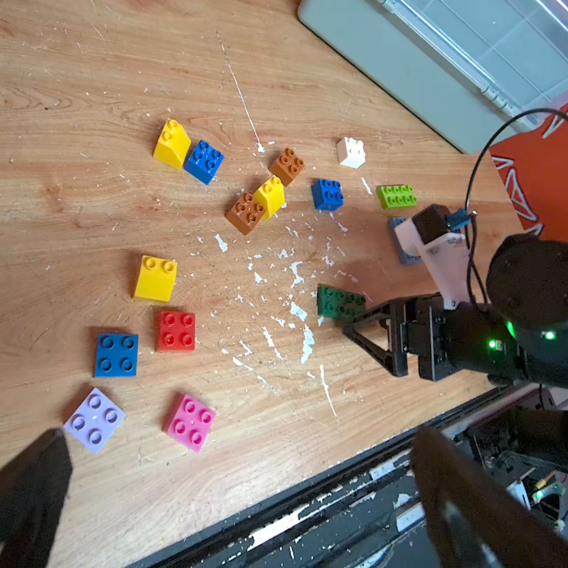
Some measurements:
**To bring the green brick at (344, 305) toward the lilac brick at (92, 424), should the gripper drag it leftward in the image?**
Yes.

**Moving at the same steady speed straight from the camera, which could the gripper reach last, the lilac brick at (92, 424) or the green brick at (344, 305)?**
The green brick.

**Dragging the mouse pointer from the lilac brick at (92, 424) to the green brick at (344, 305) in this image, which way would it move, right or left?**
Right.

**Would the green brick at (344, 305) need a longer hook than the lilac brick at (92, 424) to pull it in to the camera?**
Yes.

